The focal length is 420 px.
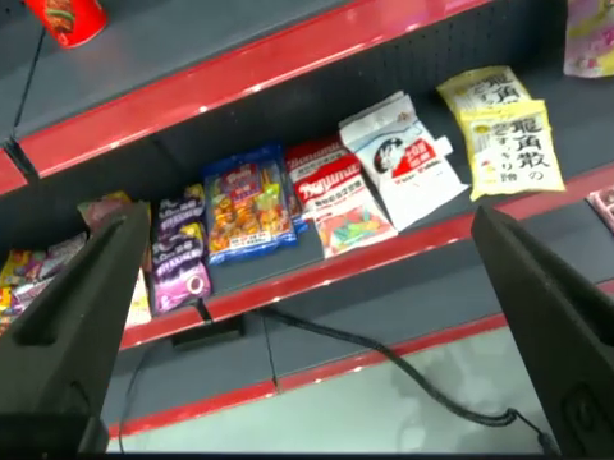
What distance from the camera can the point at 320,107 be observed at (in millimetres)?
826

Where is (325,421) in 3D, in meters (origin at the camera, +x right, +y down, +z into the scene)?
(0.044, 0.466, 1.020)

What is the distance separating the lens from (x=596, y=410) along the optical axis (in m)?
0.079

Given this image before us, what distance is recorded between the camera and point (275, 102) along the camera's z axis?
2.602ft

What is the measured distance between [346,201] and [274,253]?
15.2 cm

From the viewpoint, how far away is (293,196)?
778mm

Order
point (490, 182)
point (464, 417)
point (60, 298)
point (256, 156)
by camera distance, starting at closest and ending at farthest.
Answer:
point (60, 298) < point (490, 182) < point (256, 156) < point (464, 417)

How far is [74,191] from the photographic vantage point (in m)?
0.843

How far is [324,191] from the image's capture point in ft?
2.409

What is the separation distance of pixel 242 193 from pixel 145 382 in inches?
25.01

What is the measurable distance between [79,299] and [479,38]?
2.838 ft

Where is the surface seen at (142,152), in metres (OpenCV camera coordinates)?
(-0.322, -0.150, 0.809)

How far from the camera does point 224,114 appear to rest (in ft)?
2.579

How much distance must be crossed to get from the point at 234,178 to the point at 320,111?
0.695 ft

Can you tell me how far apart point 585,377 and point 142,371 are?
1.185m

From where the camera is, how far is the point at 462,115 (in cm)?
77.7

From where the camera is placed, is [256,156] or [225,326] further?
[225,326]

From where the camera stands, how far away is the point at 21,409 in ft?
0.209

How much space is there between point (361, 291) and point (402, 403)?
0.279 meters

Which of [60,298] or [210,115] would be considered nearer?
[60,298]

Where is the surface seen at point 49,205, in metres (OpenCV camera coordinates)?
(-0.543, -0.052, 0.857)

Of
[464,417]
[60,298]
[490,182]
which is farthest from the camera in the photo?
[464,417]

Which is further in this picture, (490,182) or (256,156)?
(256,156)
